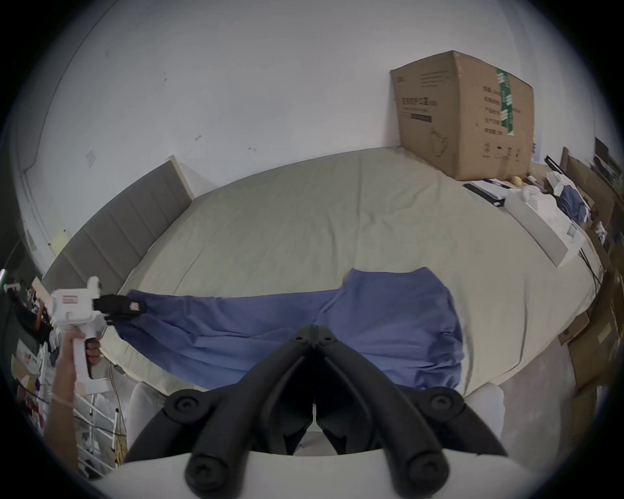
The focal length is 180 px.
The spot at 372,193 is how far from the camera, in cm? 54.7 cm, roughly.
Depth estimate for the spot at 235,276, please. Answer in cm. Estimated at 41.2 cm.
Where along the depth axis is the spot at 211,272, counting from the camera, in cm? 44.7 cm.
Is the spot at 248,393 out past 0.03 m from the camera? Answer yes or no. Yes.
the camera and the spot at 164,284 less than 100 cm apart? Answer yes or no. Yes.
